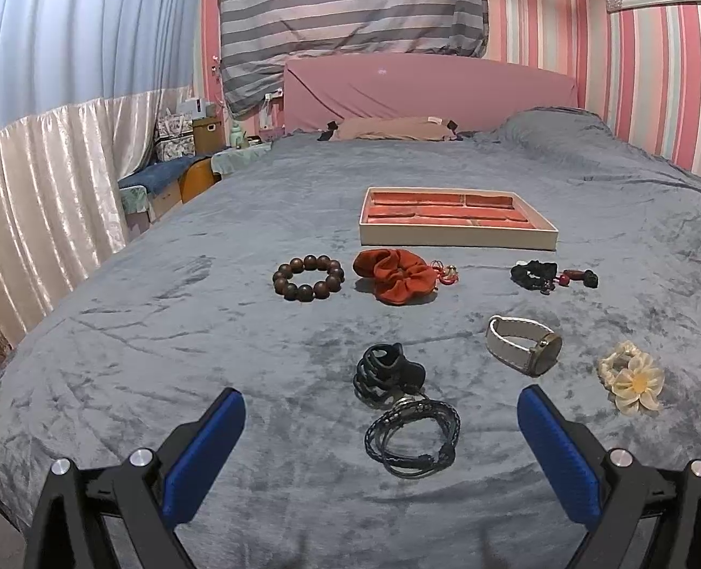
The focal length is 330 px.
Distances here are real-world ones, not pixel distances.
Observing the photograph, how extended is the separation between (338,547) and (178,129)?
7.559 ft

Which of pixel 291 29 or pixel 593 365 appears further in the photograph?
pixel 291 29

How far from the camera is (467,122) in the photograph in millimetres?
1835

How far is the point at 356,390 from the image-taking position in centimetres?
27.3

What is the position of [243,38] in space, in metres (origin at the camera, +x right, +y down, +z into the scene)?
(-0.759, -1.643, 1.699)

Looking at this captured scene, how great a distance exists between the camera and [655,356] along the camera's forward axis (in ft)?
0.841

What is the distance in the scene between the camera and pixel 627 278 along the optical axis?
0.394m

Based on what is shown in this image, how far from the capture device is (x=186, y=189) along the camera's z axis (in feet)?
6.229

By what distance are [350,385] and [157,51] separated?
2.339 meters

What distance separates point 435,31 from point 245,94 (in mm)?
1325

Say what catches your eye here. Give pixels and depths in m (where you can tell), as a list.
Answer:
- red scrunchie (395, 276): 0.379 m
- bead bracelet (308, 276)
- black cord bracelet (414, 436)
- grey bedspread (163, 325): 0.362 m

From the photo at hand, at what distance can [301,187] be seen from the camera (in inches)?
33.91

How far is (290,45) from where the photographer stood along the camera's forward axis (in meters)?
1.748

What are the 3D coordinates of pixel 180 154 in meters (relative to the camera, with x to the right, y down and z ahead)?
(-1.141, -0.855, 1.879)

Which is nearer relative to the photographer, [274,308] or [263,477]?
[263,477]

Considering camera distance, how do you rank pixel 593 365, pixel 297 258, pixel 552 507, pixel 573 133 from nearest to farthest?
pixel 552 507 → pixel 593 365 → pixel 297 258 → pixel 573 133

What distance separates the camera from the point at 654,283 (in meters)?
0.373

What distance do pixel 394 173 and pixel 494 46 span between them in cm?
168.2
